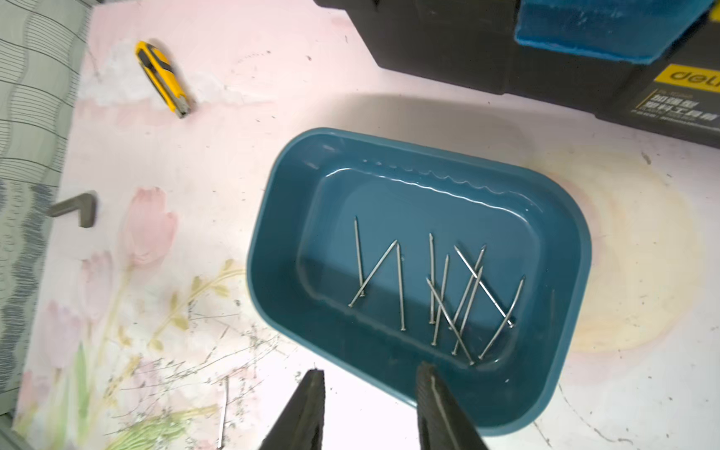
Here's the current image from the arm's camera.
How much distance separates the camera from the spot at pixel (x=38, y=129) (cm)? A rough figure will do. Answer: The camera is 51 cm from the spot at pixel (x=38, y=129).
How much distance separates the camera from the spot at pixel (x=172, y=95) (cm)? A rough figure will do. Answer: The camera is 40 cm from the spot at pixel (x=172, y=95).
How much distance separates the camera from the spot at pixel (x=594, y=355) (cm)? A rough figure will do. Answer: The camera is 21 cm from the spot at pixel (x=594, y=355).
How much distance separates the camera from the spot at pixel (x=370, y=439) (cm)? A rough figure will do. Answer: The camera is 27 cm from the spot at pixel (x=370, y=439).
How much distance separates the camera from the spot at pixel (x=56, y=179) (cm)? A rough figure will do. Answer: The camera is 54 cm from the spot at pixel (x=56, y=179).
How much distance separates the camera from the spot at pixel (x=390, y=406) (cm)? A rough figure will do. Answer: The camera is 26 cm from the spot at pixel (x=390, y=406).
